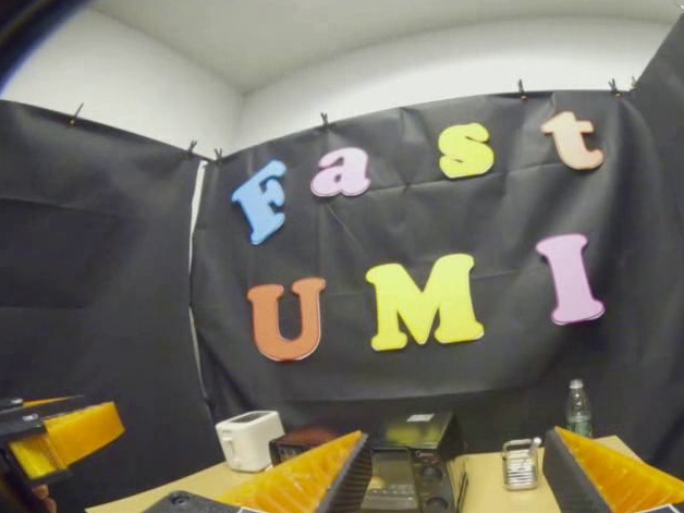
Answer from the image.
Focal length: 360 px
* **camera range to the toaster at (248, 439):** 84.3 centimeters.
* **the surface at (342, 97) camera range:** 194.0 centimeters.
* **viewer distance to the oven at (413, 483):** 47.0 centimeters.
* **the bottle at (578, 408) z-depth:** 59.1 centimeters.
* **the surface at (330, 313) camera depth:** 120.4 centimeters.
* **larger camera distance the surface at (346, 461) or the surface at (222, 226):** The surface at (222, 226).
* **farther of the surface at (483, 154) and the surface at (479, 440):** The surface at (483, 154).
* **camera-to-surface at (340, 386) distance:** 110.1 centimeters.
